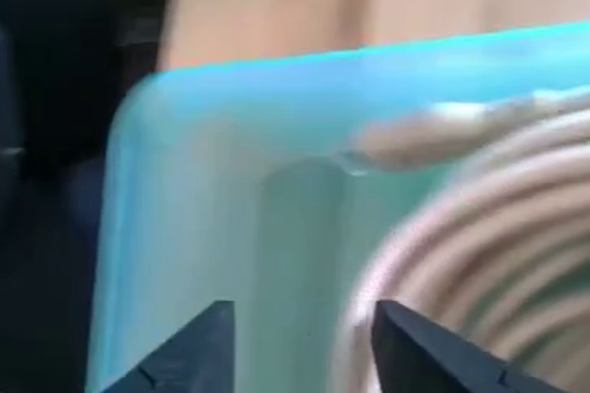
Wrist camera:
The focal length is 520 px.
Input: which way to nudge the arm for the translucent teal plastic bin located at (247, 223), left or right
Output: From what I can see, left.
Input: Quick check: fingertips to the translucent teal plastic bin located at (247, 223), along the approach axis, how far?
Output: About 3.7 in.
